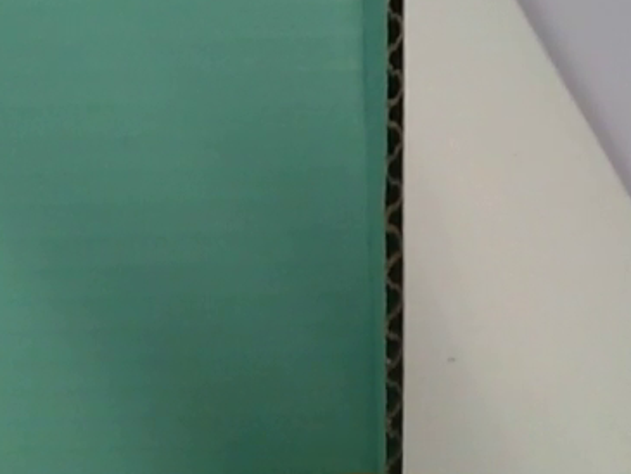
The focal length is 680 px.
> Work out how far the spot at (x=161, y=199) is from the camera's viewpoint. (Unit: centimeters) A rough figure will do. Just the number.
12
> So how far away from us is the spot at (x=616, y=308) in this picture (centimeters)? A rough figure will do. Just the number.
42
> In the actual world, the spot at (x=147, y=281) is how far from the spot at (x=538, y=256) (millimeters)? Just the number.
317
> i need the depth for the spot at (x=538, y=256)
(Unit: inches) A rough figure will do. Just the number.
16
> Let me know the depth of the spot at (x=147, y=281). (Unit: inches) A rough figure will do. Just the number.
5
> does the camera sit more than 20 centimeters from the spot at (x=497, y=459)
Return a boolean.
true
